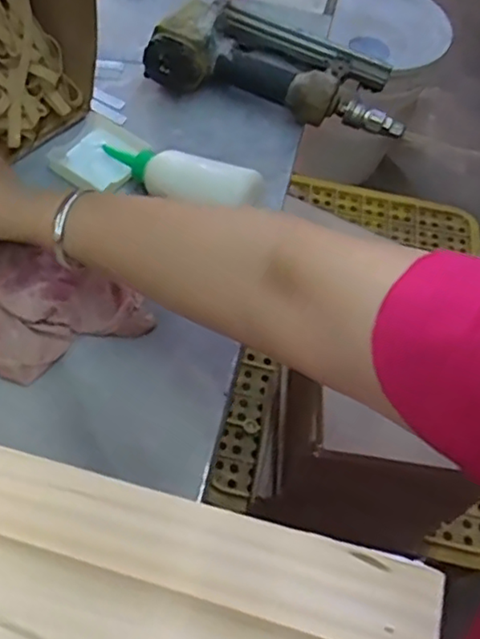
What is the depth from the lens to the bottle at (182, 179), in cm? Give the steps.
Opposite edges: (104, 151), (263, 179)
Physical size parallel to the image plane ~ 15.0 cm
Size in the image = sqrt((263 - 104)**2 + (179 - 151)**2) = 161 px
Focal length ~ 620 px
Depth = focal length * physical size / size in the image = 620 * 15.0 / 161 = 57.8 cm
